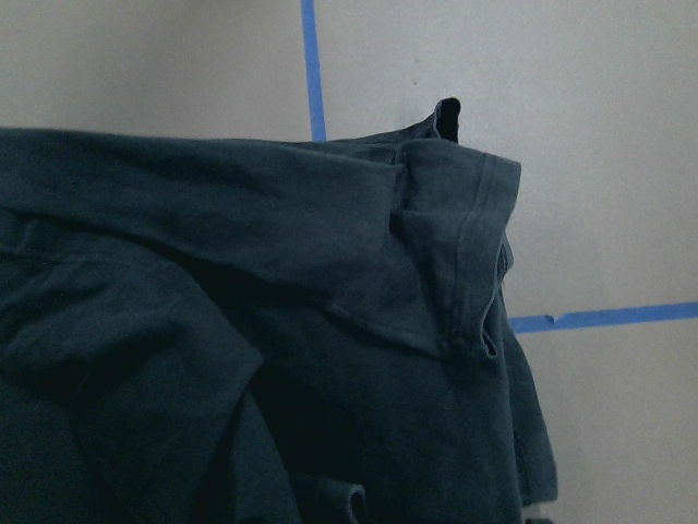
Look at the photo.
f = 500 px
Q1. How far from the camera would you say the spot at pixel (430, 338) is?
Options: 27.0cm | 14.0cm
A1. 27.0cm

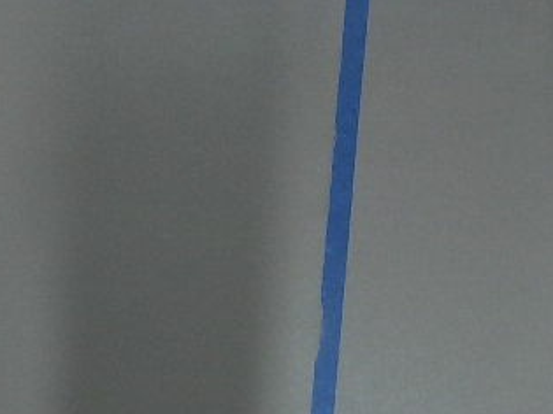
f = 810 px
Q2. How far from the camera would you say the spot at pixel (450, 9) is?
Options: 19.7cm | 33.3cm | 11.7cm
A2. 33.3cm

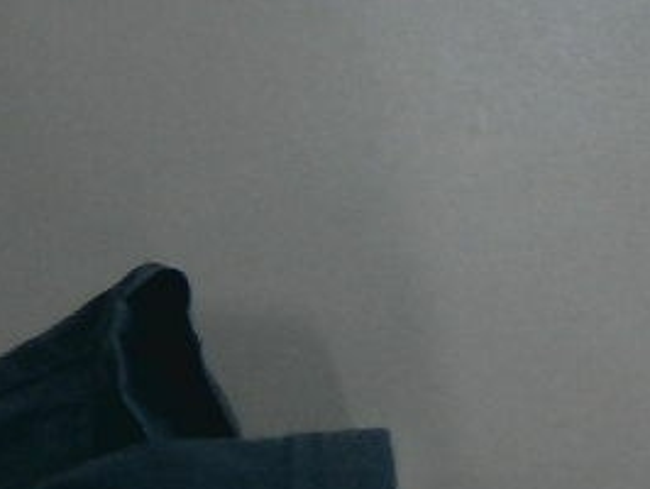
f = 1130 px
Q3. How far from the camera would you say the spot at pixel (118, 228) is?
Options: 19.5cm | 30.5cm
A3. 30.5cm

